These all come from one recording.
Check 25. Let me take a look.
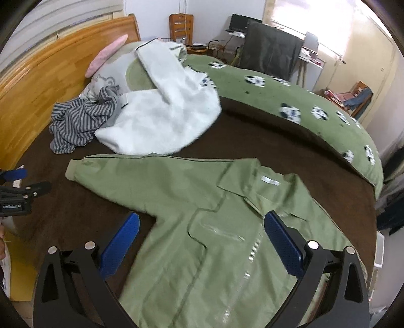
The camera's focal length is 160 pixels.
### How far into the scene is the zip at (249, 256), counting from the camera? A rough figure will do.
Its depth is about 0.35 meters.

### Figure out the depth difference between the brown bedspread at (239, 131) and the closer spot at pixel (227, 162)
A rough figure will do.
Around 0.10 meters, I think.

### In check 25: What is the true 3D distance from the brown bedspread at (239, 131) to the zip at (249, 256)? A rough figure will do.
Looks like 0.47 meters.

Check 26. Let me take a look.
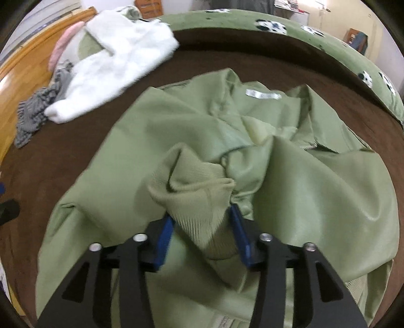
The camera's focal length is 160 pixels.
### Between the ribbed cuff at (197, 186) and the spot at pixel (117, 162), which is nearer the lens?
The ribbed cuff at (197, 186) sits closer.

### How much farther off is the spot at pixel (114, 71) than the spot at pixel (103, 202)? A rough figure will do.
Depth difference is 0.17 meters.

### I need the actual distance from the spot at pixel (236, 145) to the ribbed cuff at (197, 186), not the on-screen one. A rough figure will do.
Just about 0.09 meters.

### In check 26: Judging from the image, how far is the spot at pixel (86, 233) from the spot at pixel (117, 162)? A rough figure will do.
The distance is about 0.11 meters.

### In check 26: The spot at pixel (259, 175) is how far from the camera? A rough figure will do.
Close to 0.14 meters.

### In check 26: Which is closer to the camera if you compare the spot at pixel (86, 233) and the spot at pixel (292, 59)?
That's the spot at pixel (86, 233).

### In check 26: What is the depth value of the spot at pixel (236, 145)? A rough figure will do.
0.17 meters or so.

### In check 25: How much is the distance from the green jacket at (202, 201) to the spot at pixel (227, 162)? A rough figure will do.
roughly 0.17 meters

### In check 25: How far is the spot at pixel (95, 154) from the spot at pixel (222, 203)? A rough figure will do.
Roughly 0.49 meters.

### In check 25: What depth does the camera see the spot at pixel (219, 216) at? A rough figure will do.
About 0.42 meters.

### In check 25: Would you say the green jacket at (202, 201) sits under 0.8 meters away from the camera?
Yes.

